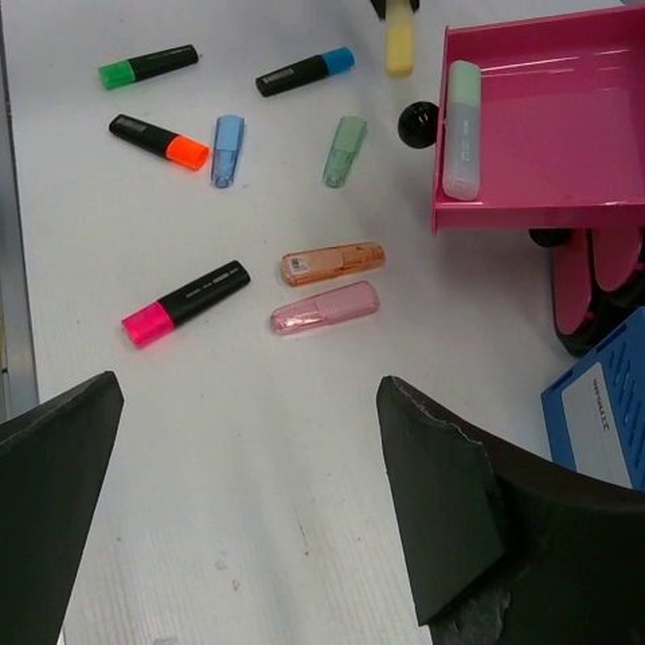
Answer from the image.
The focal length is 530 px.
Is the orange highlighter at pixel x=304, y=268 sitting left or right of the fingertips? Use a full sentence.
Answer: Relative to the gripper, the orange highlighter at pixel x=304, y=268 is on the right.
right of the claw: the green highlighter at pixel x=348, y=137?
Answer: yes
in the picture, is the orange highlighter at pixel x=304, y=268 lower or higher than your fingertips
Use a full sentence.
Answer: The orange highlighter at pixel x=304, y=268 is higher in the picture.
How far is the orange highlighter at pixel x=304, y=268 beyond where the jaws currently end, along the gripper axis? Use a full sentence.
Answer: The forward distance from the fingertips along the approach axis to the orange highlighter at pixel x=304, y=268 is 8.8 in.
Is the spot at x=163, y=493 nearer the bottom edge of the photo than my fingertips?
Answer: Yes.
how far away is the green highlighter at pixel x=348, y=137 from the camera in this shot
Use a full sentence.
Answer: From the viewpoint of this photo, the green highlighter at pixel x=348, y=137 is 19.4 in away.
